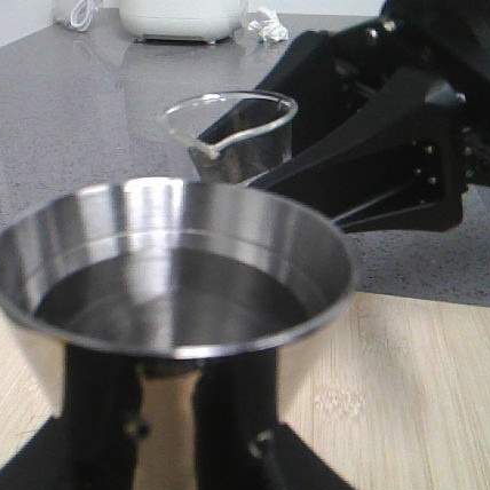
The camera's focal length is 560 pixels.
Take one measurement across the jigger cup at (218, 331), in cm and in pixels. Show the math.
Actual size ≈ 4.3 cm
Edge pixels: (54, 409), (355, 268)
Size in pixels = sqrt((355 - 54)^2 + (409 - 268)^2) = 332 px
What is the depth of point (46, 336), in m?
0.062
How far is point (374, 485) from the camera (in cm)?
20.5
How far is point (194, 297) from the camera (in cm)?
10.1
